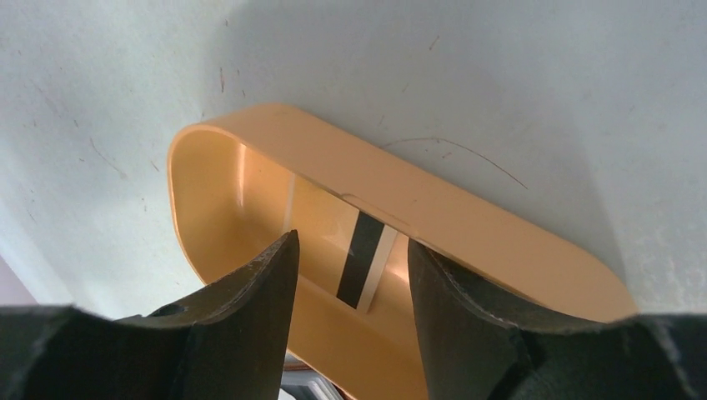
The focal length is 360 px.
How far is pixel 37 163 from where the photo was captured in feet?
1.139

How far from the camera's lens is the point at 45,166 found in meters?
0.340

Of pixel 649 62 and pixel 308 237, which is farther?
pixel 308 237

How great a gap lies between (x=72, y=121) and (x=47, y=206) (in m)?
0.182

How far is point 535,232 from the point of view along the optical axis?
121 millimetres

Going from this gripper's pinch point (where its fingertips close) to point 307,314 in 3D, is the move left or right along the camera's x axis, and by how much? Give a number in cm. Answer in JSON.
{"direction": "left", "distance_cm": 2.4}

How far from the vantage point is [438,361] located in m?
0.101

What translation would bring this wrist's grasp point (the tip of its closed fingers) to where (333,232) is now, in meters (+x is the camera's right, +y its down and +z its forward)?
(-0.010, -0.001, 0.025)

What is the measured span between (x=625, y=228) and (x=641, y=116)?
0.037 metres

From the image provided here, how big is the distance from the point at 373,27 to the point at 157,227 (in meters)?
0.237

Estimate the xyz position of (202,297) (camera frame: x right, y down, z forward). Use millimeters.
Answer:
(-36, 23, 83)

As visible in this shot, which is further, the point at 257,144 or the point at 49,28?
the point at 49,28

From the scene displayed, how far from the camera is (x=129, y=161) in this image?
0.255 m

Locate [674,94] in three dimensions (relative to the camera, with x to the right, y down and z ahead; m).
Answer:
(0.085, -0.028, 0.094)

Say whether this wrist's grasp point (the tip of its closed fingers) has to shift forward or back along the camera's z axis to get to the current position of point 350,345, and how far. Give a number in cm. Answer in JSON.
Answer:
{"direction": "forward", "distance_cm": 3.0}

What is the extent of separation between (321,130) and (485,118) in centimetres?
6.1

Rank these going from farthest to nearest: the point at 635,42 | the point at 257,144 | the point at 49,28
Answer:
the point at 49,28 > the point at 257,144 > the point at 635,42

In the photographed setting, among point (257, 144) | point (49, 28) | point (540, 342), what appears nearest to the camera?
point (540, 342)

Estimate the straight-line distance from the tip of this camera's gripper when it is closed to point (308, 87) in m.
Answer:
0.067

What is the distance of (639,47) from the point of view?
3.69 inches

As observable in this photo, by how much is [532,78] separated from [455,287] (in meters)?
0.068

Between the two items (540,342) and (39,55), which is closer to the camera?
(540,342)

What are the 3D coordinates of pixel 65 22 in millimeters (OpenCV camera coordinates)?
(-178, -109, 217)

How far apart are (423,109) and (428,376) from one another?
0.090 m

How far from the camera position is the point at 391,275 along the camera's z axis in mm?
169

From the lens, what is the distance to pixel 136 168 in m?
0.254

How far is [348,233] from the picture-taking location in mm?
170
